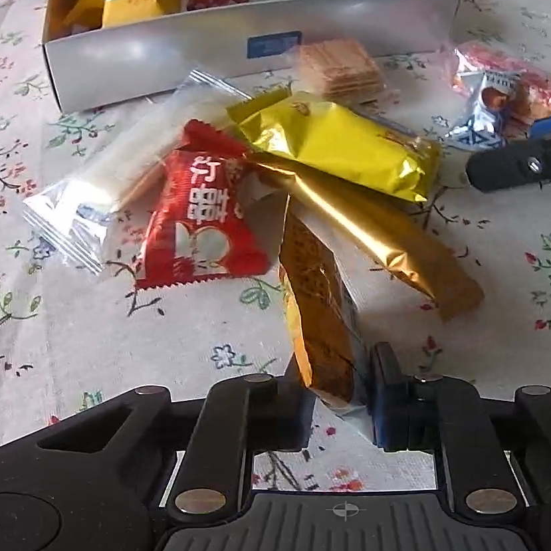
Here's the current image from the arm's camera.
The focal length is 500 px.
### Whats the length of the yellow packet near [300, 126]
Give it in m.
0.086

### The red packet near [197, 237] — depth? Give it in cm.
17.2

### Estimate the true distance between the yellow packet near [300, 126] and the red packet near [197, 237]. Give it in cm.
6.1

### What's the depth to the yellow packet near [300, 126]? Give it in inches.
7.7

